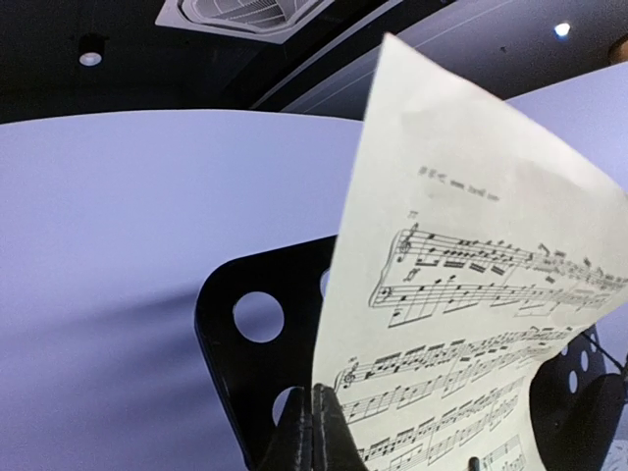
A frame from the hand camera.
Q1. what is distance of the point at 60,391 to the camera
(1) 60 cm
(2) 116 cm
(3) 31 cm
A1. 3

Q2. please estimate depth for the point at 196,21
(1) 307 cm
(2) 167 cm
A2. 2

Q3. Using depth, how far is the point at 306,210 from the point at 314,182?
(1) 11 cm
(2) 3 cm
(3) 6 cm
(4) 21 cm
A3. 3

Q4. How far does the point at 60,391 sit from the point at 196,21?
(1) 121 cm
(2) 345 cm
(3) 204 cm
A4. 3

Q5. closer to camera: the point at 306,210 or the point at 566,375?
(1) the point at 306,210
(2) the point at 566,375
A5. 2

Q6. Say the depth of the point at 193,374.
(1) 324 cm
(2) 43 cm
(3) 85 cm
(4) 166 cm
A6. 2

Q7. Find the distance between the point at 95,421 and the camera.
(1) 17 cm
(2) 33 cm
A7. 2

